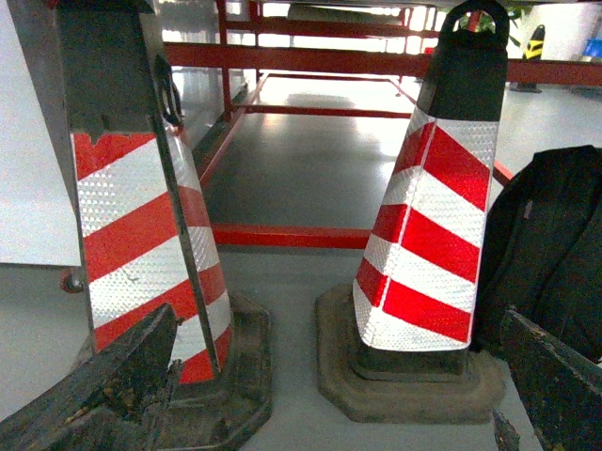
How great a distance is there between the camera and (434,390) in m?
0.700

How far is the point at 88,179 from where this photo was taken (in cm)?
45.8

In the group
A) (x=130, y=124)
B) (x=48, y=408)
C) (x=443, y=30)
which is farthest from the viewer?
(x=443, y=30)

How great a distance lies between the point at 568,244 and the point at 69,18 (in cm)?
83.9

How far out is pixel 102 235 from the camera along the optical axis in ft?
1.596

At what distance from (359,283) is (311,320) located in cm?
19.1

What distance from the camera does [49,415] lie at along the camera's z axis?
6.2 cm

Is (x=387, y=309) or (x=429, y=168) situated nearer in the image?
(x=429, y=168)

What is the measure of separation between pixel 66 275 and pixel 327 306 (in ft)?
2.020

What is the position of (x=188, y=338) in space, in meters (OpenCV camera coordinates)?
(-0.184, 0.156, 0.572)

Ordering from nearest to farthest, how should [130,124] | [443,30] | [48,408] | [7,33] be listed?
[48,408] → [130,124] → [443,30] → [7,33]

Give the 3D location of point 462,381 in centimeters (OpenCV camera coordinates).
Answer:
(29.1, 27.7, 71.8)

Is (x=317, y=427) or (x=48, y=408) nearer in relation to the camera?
(x=48, y=408)

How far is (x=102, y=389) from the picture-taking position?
0.227ft

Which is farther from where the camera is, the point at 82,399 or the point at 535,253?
the point at 535,253

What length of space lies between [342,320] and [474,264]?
331 millimetres

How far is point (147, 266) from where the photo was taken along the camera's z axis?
20.06 inches

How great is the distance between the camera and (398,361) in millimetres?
713

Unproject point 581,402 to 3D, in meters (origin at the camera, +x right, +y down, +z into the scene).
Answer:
(0.052, 0.032, 0.071)

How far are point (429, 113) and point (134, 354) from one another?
0.537 metres

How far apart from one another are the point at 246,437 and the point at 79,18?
632 millimetres

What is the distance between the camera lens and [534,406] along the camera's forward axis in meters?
0.085

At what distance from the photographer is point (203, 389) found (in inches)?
24.67
